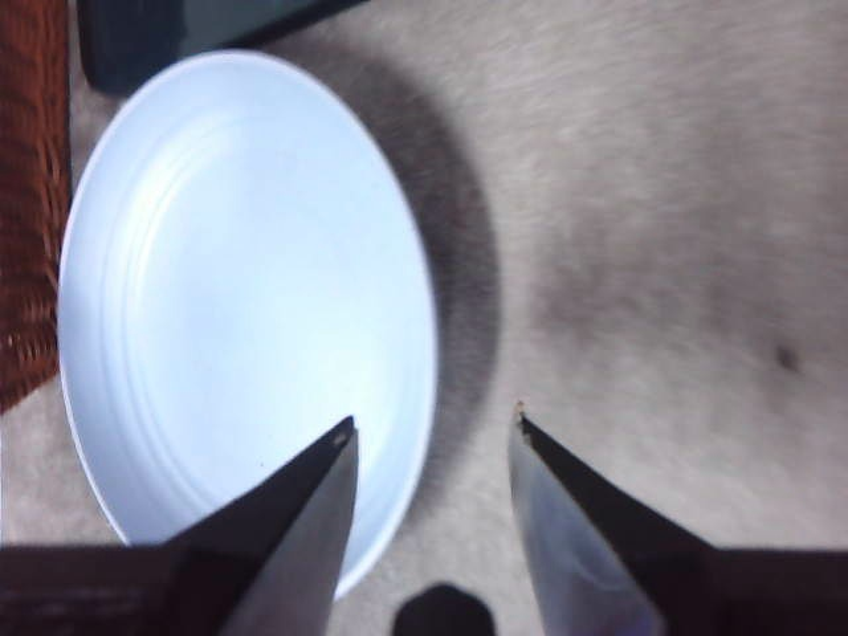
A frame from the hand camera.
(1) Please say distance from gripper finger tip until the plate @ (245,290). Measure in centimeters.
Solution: 14.6
